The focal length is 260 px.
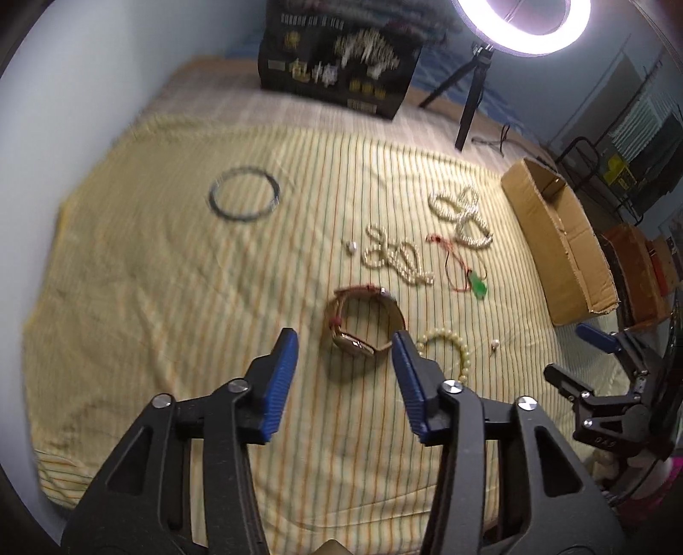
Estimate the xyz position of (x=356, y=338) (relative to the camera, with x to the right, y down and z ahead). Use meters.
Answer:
(0.010, 0.049, 0.186)

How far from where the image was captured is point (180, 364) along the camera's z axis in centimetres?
16.3

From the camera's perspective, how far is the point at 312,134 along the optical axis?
0.304m

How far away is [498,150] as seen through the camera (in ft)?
1.422

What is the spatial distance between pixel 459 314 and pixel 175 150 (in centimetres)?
36.3

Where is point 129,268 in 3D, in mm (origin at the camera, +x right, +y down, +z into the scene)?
(-193, -2, 180)

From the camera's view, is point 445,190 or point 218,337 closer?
point 218,337

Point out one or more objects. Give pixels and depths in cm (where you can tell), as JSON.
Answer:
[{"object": "black bag", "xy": [338, 55], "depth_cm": 29.0}, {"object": "red-strapped gold wristwatch", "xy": [365, 325], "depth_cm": 21.5}, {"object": "ring light", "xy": [518, 26]}]

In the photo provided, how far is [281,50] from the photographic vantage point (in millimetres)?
283

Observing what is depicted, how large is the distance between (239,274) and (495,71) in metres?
1.933

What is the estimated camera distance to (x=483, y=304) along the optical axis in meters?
0.251

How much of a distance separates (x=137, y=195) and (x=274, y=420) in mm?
269

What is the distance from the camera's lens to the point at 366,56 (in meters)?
0.287

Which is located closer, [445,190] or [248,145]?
[248,145]

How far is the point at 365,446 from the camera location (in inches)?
6.73

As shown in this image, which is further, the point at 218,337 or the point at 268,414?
the point at 218,337

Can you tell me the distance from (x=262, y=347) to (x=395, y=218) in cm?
18.4

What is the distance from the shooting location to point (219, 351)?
0.579 feet
